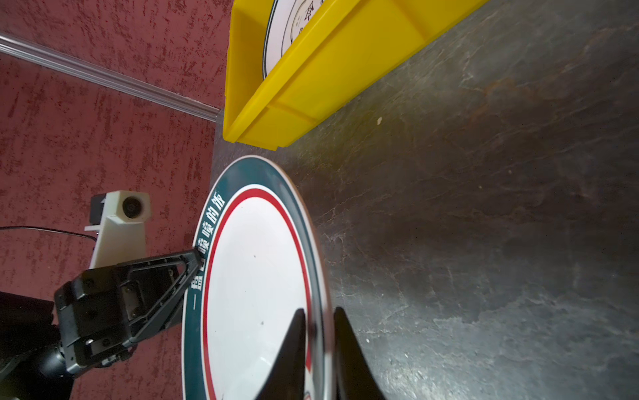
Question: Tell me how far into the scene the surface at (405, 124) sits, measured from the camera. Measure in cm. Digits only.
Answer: 20.9

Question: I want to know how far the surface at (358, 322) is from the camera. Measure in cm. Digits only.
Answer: 21.7

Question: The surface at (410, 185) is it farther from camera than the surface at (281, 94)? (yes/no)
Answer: No

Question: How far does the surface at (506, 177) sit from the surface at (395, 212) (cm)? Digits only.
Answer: 8.2

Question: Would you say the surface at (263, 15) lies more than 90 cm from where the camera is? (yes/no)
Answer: No

